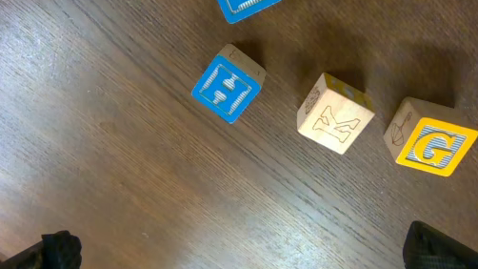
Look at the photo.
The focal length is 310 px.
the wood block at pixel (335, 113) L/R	right
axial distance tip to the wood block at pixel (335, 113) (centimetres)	8.4
